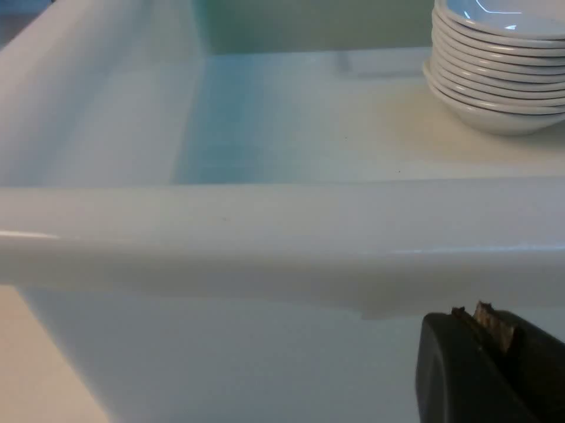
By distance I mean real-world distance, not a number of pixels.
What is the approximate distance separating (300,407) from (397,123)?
316 millimetres

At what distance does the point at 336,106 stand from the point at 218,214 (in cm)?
37.8

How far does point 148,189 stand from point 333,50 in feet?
1.62

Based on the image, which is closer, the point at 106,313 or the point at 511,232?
the point at 511,232

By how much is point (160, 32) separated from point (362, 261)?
1.107ft

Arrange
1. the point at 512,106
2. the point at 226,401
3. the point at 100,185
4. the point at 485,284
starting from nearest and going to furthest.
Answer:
the point at 485,284
the point at 226,401
the point at 100,185
the point at 512,106

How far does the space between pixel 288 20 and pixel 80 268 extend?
499 mm

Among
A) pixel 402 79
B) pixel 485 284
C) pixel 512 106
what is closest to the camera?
pixel 485 284

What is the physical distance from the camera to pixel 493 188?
0.14m

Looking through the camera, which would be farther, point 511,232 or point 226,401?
point 226,401

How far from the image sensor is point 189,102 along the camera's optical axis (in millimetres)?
490

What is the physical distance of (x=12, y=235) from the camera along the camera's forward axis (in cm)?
13.3

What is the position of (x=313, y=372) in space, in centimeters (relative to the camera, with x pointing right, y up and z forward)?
(1.1, -5.7, 19.0)

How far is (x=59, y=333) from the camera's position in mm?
190

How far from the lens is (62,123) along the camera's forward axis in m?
0.22

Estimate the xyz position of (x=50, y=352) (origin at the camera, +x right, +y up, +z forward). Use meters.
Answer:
(-0.121, -0.074, 0.274)

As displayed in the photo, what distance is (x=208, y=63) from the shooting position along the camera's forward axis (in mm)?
580

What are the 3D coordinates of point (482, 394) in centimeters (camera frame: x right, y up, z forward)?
(3.2, -3.0, 8.7)

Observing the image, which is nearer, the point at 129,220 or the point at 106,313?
the point at 129,220

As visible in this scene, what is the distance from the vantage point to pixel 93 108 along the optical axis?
0.26 m

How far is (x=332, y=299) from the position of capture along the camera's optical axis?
134 mm

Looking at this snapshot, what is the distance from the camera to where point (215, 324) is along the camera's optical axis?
17.5 centimetres

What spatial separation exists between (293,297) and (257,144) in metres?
0.32
